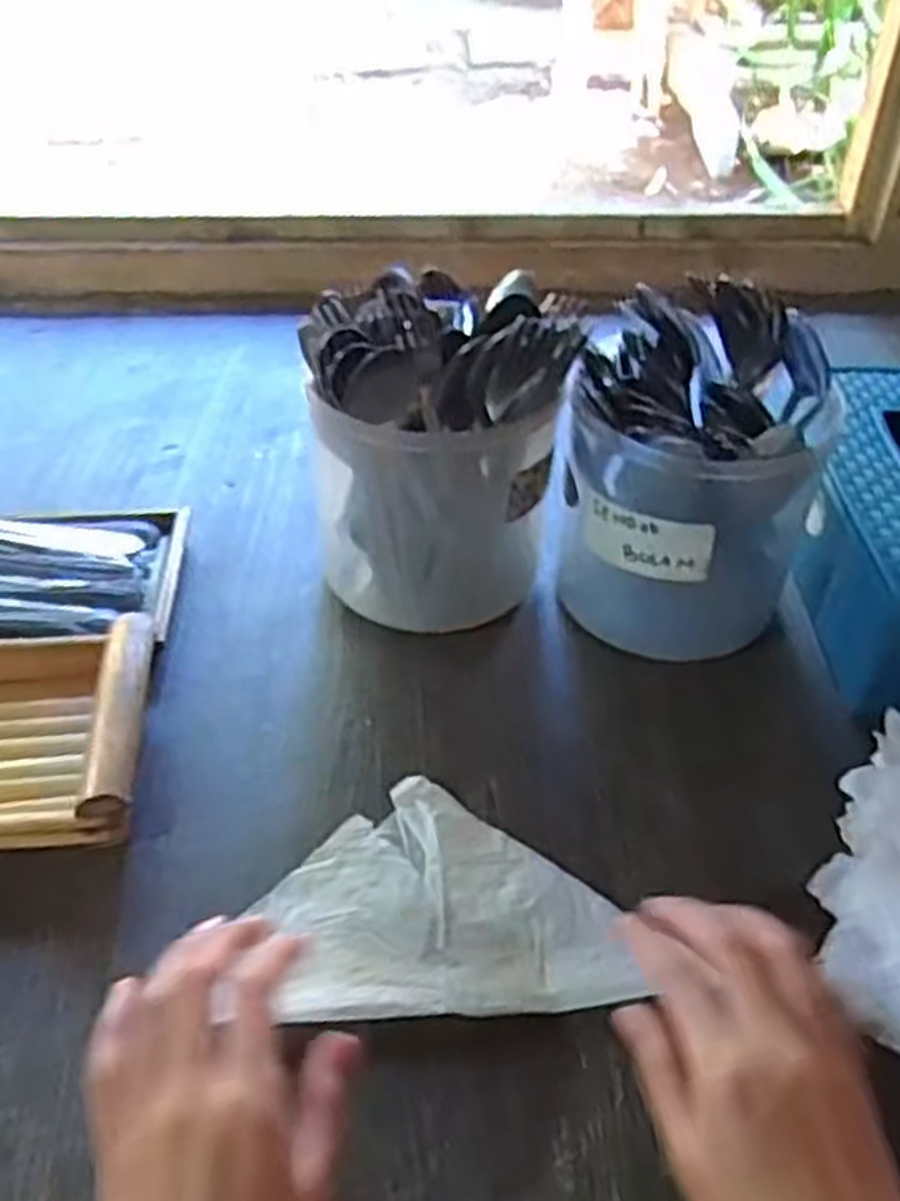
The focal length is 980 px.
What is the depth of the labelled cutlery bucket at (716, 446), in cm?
54.8
